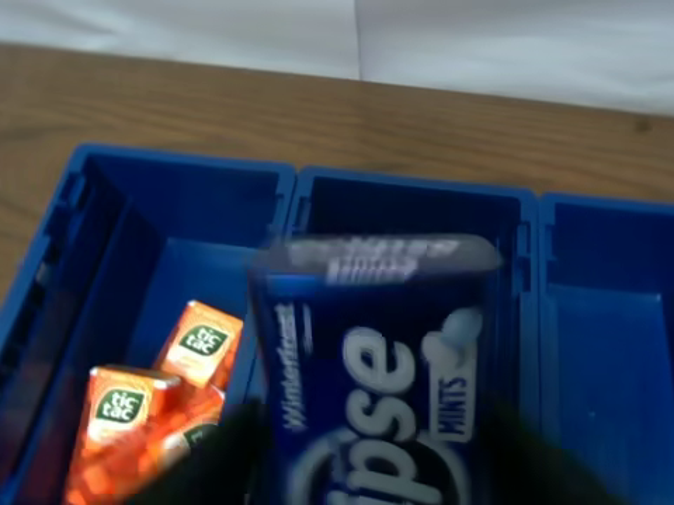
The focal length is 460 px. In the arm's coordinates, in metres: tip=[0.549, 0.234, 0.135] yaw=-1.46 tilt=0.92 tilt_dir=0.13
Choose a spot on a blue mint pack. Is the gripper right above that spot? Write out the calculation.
Blue mint pack: at (375, 379)
Going straight down, the gripper lands at: (380, 397)
Error right in the picture: about 0.000 m
Error up in the picture: about 0.000 m
Picture right, in the arm's axes = (cos(yaw), sin(yaw)) = (cos(-1.46), sin(-1.46)) = (0.111, -0.994)
Picture up, in the arm's axes = (-sin(yaw), cos(yaw)) = (0.994, 0.111)
Move = error right * picture right + error up * picture up = 0.000 * (0.111, -0.994) + 0.000 * (0.994, 0.111) = (0.000, 0.000) m
New position = tip + move = (0.549, 0.234) + (0.000, 0.000) = (0.549, 0.234) m
Distance to move = sqrt(0.000^2 + 0.000^2) = 0.000 m
Lined up (within 0.02 m)? 0.000 < 0.02, so yes
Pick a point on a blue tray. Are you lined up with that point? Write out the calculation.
Blue tray: at (187, 163)
Going straight down, the gripper lands at: (380, 397)
Error right in the picture: about -0.088 m
Error up in the picture: about 0.104 m
Picture right, in the arm's axes = (cos(yaw), sin(yaw)) = (cos(-1.46), sin(-1.46)) = (0.111, -0.994)
Picture up, in the arm's axes = (-sin(yaw), cos(yaw)) = (0.994, 0.111)
Move = error right * picture right + error up * picture up = -0.088 * (0.111, -0.994) + 0.104 * (0.994, 0.111) = (0.094, 0.099) m
New position = tip + move = (0.549, 0.234) + (0.094, 0.099) = (0.643, 0.333) m
Distance to move = sqrt(0.094^2 + 0.099^2) = 0.137 m
Lined up (within 0.02 m)? 0.137 >= 0.02, so no
